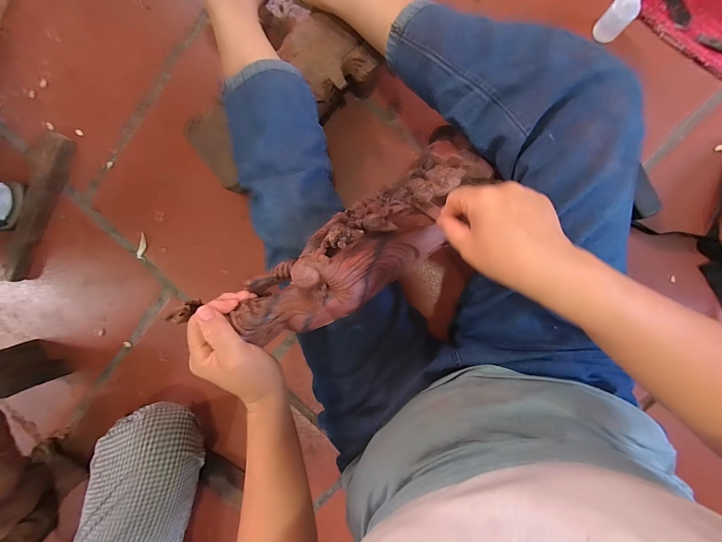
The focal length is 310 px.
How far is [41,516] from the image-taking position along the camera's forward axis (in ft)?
2.048

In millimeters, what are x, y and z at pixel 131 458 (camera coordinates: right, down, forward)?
(-363, 296, 495)

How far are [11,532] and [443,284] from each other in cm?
92.7

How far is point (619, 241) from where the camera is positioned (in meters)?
0.322

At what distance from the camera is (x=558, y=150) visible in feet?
0.995

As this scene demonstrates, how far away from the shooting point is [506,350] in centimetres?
35.2

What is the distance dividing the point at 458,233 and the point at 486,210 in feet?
0.128

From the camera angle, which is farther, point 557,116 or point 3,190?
point 3,190

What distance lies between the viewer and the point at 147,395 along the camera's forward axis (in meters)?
0.662

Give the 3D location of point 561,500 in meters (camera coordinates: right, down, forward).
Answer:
(0.118, 0.135, 0.184)

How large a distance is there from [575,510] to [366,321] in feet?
0.817

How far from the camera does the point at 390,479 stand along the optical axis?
1.007 feet

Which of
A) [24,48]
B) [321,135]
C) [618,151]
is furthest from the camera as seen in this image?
[24,48]

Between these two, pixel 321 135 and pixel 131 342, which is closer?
pixel 321 135

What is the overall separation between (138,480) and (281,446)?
0.364 m

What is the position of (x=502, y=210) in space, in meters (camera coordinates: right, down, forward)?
(0.108, -0.046, 0.238)

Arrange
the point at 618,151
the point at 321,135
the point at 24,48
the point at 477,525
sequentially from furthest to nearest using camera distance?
the point at 24,48, the point at 321,135, the point at 618,151, the point at 477,525

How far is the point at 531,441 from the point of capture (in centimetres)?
27.0

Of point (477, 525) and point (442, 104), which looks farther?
point (442, 104)

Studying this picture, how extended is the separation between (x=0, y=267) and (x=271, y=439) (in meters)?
0.834

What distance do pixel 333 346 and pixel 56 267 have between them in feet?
2.238

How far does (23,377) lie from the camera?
2.095 ft

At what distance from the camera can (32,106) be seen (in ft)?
2.087
